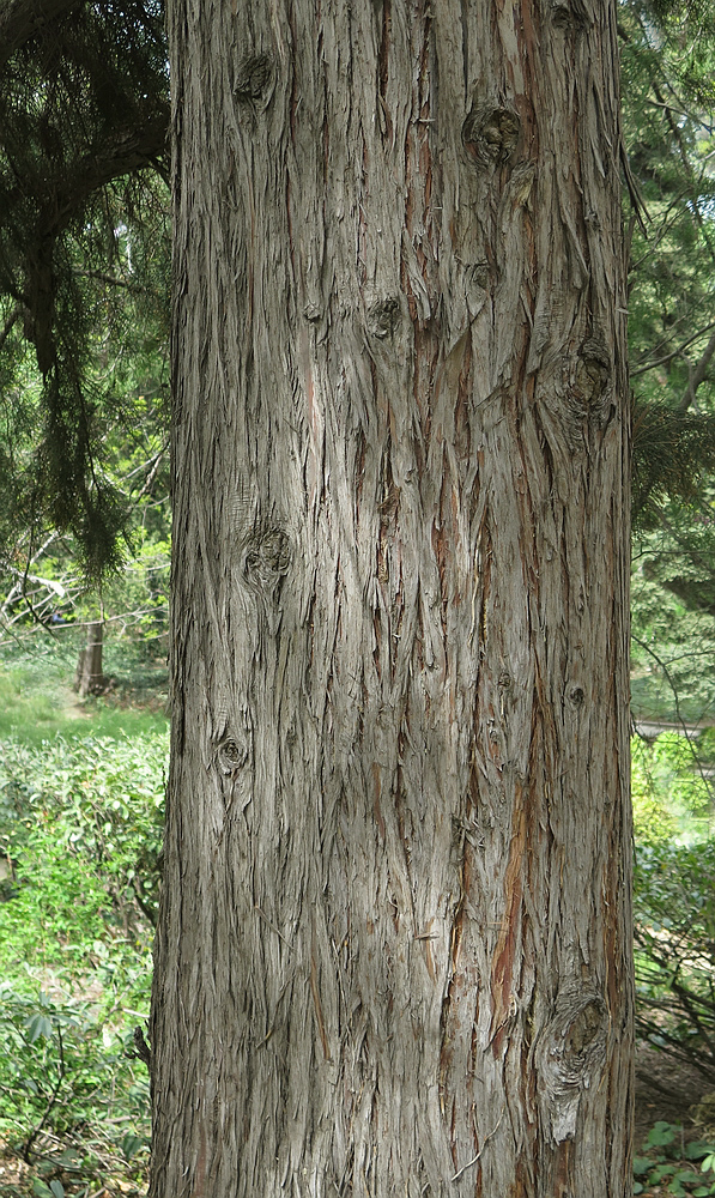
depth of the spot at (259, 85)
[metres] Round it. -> 1.4 m
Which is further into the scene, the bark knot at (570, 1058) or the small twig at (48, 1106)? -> the small twig
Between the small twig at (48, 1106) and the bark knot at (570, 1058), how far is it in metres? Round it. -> 1.7 m
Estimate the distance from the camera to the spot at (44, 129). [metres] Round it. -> 2.3 m
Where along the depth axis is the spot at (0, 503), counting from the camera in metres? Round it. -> 2.8 m
